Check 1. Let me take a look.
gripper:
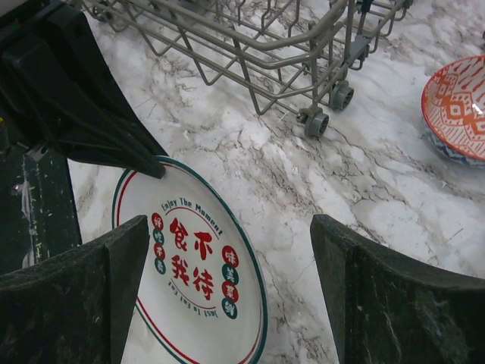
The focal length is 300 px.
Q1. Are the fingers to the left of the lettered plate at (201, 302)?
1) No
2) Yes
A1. 1

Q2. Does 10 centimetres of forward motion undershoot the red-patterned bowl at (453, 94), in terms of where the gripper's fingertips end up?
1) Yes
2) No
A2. 1

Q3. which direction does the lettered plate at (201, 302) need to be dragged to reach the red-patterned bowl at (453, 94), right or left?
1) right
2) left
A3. 1

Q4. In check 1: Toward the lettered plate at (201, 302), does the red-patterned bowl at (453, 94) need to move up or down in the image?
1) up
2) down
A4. 2

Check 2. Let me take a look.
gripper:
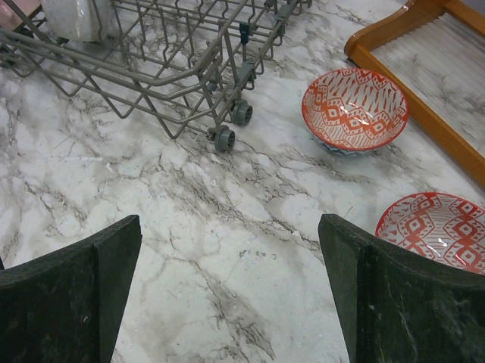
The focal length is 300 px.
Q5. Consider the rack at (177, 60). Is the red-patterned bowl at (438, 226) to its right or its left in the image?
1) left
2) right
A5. 2

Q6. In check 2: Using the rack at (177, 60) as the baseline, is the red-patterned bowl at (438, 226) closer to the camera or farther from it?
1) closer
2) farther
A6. 1

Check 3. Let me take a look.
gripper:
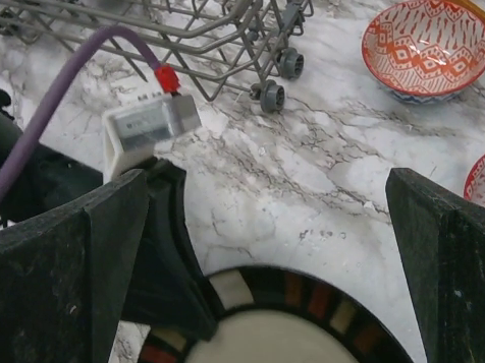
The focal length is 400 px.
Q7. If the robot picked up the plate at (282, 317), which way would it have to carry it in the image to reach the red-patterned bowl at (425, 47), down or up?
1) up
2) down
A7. 1

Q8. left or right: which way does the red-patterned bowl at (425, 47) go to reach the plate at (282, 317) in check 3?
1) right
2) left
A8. 2

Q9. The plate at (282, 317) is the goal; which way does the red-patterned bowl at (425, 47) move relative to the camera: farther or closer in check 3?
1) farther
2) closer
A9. 2

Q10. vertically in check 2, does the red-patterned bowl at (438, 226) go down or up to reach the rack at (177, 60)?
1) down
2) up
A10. 2

